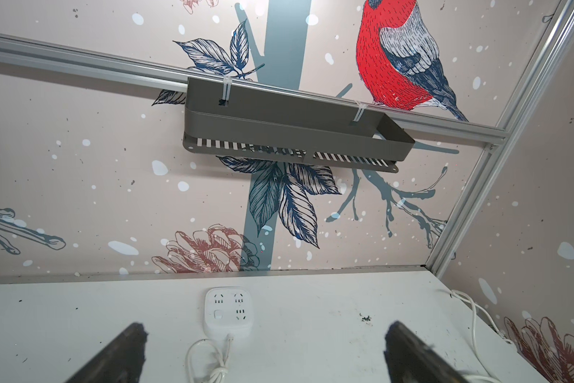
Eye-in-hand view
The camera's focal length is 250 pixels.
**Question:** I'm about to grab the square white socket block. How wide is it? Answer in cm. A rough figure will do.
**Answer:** ~10 cm

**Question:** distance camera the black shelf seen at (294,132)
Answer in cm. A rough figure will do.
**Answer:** ~37 cm

